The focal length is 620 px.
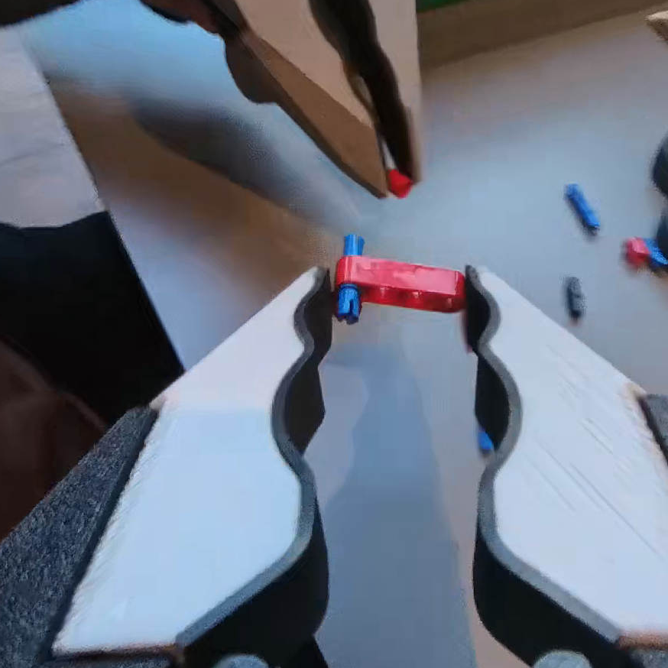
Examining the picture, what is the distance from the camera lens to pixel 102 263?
0.394 meters

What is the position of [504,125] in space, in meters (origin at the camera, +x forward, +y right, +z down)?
(0.277, 0.081, -0.096)

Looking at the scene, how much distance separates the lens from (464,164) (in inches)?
10.41

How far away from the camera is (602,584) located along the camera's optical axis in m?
0.065

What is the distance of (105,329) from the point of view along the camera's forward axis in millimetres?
368

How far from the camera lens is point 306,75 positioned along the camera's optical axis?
0.180m

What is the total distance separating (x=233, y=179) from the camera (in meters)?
0.261

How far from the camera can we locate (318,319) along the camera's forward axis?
123mm

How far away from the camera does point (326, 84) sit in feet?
0.600

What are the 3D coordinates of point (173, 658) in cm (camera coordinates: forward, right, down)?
(6.4, -1.6, 3.2)

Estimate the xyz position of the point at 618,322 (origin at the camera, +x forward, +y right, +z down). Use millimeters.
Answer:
(221, 108, -4)

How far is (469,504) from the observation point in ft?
0.617
